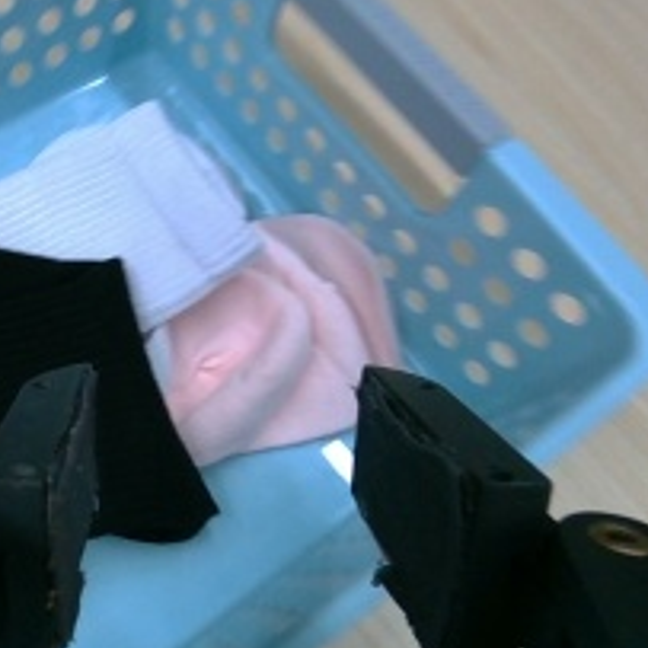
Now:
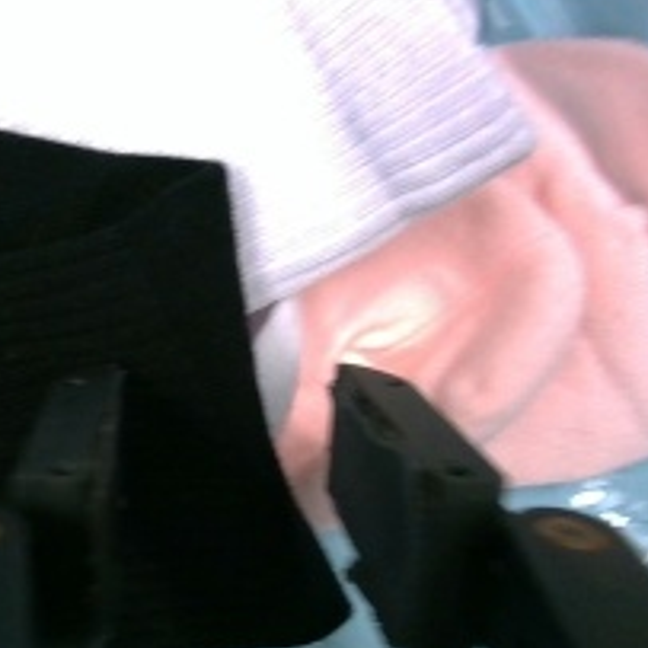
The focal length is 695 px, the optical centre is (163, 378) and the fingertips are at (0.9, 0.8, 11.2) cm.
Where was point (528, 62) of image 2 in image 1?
[272, 226]
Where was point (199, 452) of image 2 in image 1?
[119, 399]
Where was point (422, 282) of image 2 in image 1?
[235, 330]
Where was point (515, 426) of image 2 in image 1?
[295, 399]
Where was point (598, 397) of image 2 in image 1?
[335, 380]
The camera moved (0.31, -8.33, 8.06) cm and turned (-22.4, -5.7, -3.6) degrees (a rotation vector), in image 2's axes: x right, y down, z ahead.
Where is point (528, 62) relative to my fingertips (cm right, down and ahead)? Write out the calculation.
Same point in image 1: (272, 226)
Lens distortion: small
Without the rotation = (272, 226) rotated by (22.4, 5.7, 3.6) degrees = (394, -100)
Disparity in y = -100 - 62 = -162 px
Pixels from centre = -100 - 378 = -478 px
Depth = (focal length * move down - pixels from centre * move ahead) / disparity = (695 * (-8.33) - (-478) * 8.06) / (-162) = (-5789.35 - (-3852.68)) / (-162) = -1936.67 / (-162) = 12.0 cm
Right of the camera = (x - centre x) * depth / focal length = (528 - 163) * 12.0 / 695 = 6.3 cm
Down from the camera = (y - centre y) * depth / focal length = (62 - 378) * 12.0 / 695 = -5.5 cm
Offset = (right, down, depth) - fingertips = (6.3, -5.5, 12.0) - (0.9, 0.8, 11.2) = (5.4, -6.3, 0.8) cm
Between the fingers? no
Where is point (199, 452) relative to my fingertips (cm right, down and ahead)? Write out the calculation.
Same point in image 1: (119, 399)
Lens distortion: small
Without the rotation = (119, 399) rotated by (22.4, 5.7, 3.6) degrees = (196, 115)
Disparity in y = 115 - 452 = -337 px
Pixels from centre = 115 - 378 = -263 px
Depth = (focal length * move down - pixels from centre * move ahead) / disparity = (695 * (-8.33) - (-263) * 8.06) / (-337) = (-5789.35 - (-2119.78)) / (-337) = -3669.57 / (-337) = 10.9 cm
Right of the camera = (x - centre x) * depth / focal length = (199 - 163) * 10.9 / 695 = 0.6 cm
Down from the camera = (y - centre y) * depth / focal length = (452 - 378) * 10.9 / 695 = 1.2 cm
Offset = (right, down, depth) - fingertips = (0.6, 1.2, 10.9) - (0.9, 0.8, 11.2) = (-0.3, 0.4, -0.3) cm
Between the fingers? yes
